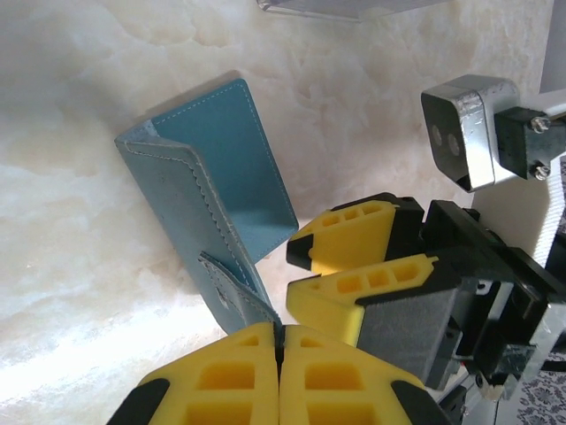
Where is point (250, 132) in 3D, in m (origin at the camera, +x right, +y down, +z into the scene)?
(-0.015, -0.048, 0.202)

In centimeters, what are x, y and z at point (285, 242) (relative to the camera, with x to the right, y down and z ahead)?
(0.6, 1.8, 24.1)

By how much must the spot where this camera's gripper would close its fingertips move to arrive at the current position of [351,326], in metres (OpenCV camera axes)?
(0.027, 0.007, 0.036)

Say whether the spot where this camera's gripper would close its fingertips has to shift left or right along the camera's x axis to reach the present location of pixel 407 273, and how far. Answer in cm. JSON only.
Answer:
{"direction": "right", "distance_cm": 5.2}

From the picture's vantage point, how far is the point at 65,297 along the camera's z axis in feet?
0.512

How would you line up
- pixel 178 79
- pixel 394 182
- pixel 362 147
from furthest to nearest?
1. pixel 394 182
2. pixel 362 147
3. pixel 178 79

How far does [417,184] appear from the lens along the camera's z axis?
349 mm

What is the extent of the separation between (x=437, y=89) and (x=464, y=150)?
33 millimetres

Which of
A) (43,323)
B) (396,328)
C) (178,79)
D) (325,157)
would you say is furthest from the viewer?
(325,157)

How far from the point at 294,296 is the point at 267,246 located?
76mm

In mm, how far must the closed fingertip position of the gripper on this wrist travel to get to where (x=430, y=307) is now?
63

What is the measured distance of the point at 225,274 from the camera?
0.128 meters

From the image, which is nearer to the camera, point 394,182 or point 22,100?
point 22,100

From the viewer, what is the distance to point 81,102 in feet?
0.486

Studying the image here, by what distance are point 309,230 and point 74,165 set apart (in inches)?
4.71

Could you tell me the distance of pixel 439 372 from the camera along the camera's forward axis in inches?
5.71

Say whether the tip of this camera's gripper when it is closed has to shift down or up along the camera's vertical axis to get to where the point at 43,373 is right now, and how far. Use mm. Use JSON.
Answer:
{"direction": "down", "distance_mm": 37}

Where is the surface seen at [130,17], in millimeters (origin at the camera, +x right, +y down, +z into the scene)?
(-66, -89, 155)

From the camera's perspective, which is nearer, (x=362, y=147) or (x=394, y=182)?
(x=362, y=147)

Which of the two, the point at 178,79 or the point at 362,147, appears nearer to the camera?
the point at 178,79

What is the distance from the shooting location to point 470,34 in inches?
14.74

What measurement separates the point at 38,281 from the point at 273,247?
0.129m

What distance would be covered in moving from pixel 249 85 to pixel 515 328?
6.89 inches

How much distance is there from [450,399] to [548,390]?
0.918ft

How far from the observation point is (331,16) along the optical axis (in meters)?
0.235

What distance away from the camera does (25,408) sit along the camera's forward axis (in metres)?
0.152

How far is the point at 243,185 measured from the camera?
20.5 centimetres
